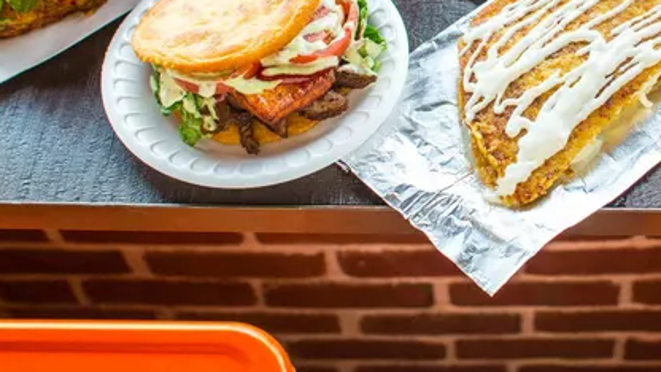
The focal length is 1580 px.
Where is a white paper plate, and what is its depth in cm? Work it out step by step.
Pixel: (270, 158)
Opposite edges: (115, 129), (404, 81)
Size in the image = √((404 - 115)² + (129 - 81)²) = 293 px
Physical size ≈ 20.4 cm
Distance from the camera = focal length · physical size / size in the image = 1580 · 20.4 / 293 = 110.0 cm
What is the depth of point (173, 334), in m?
0.969
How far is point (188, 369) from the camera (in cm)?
96.7
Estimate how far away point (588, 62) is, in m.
1.140
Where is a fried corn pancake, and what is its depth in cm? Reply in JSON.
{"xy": [580, 58], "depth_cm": 115.3}
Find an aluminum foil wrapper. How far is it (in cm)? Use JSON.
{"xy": [442, 145], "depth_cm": 111.9}
